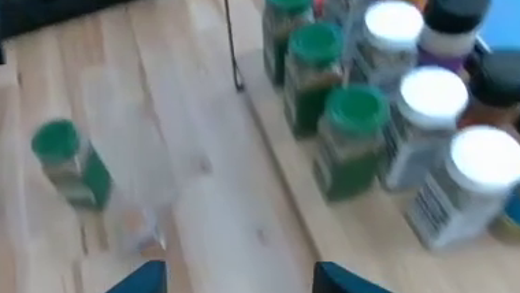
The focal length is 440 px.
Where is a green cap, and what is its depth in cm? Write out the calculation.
Pixel: (359, 100)
Endpoints: (329, 110), (387, 110)
Apparent span = 387 - 329 = 58 px
True span ~ 4.1 cm
Depth = focal length * true span / apparent span = 440 * 4.1 / 58 = 31.1 cm
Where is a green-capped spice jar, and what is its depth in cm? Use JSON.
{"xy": [73, 166], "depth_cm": 41.7}
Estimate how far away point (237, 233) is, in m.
0.453
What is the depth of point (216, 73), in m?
0.567
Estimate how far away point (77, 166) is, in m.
0.421
